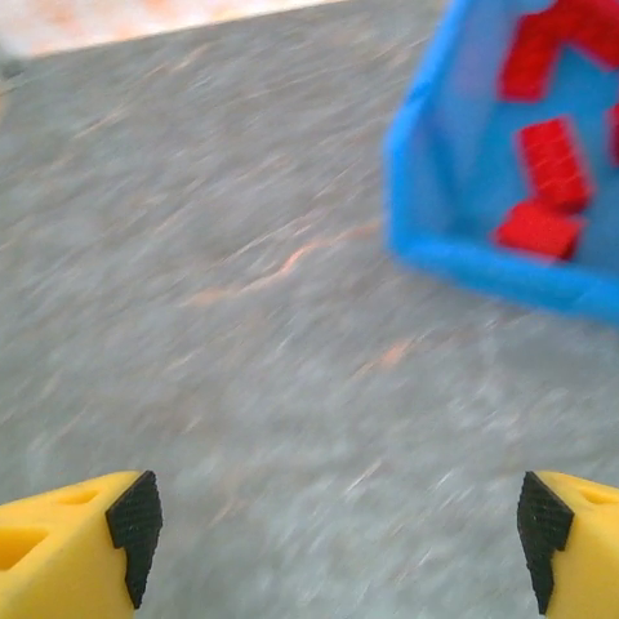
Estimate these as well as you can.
Operator: Is the red lego located at [559, 174] right of the gripper or left of it?
Robot: Right
Operator: what sideways move puts the gripper in line with the long bright-blue plastic bin located at [453, 168] in inches?
Robot: Right 3.1 inches
Operator: Robot self-check: advance 4 inches in gripper direction; still short of the long bright-blue plastic bin located at [453, 168]?
Robot: Yes
Operator: how far till the fingertips are even with the red lego located at [559, 174]
Give it in inches.
Robot: 10.0 inches
Operator: Vertically, in the tool's frame, how far is it from the tool tip's line to the red lego located at [559, 174] in inches?
Robot: Up 0.3 inches
